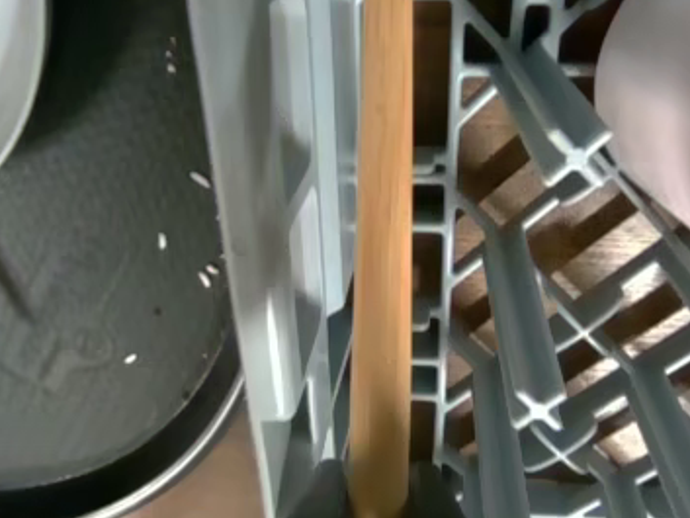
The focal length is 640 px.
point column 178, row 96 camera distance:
20 cm
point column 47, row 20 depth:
18 cm
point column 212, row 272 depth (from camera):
23 cm
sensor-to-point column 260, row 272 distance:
11 cm
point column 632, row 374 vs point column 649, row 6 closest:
point column 649, row 6
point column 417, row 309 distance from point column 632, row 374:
8 cm
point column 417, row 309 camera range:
21 cm
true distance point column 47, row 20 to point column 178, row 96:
4 cm
